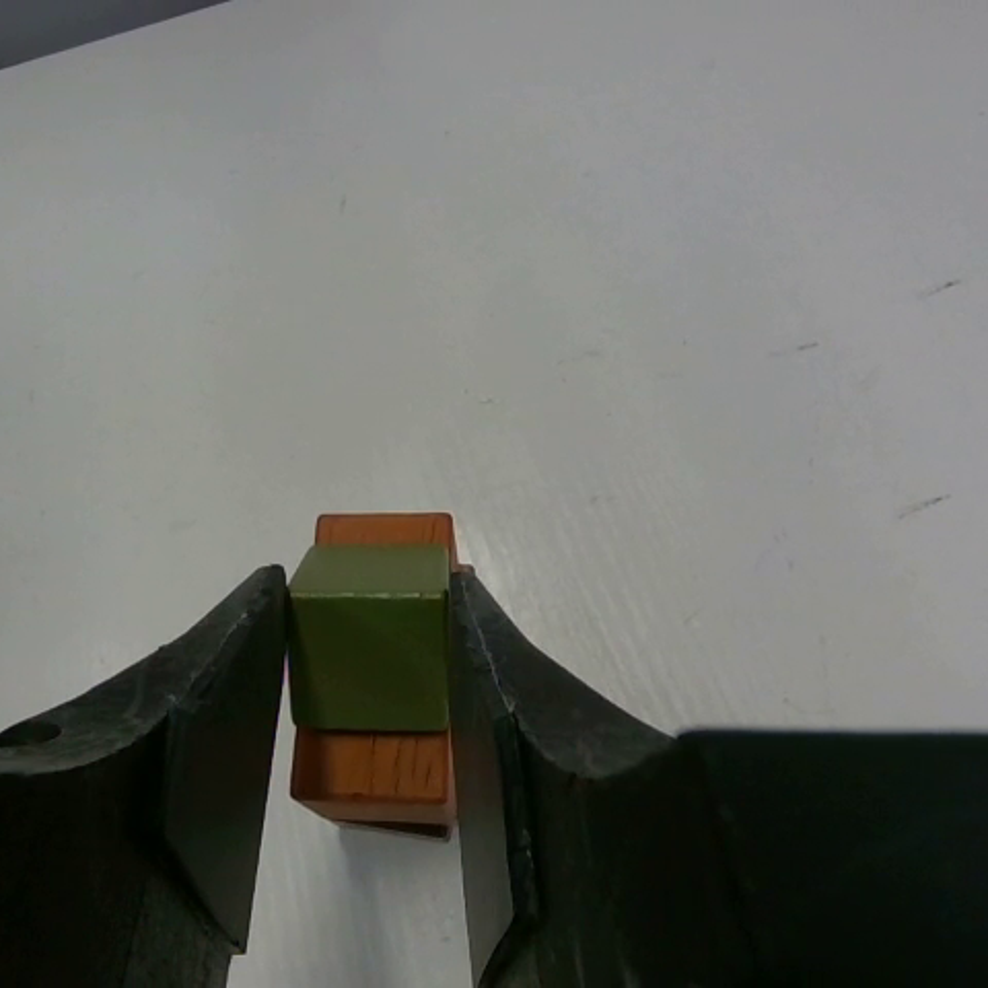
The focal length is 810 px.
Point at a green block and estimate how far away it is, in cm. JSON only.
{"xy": [367, 637], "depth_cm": 14.8}
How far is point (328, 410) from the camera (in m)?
0.283
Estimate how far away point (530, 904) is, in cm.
6.2
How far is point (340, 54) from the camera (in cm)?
38.4
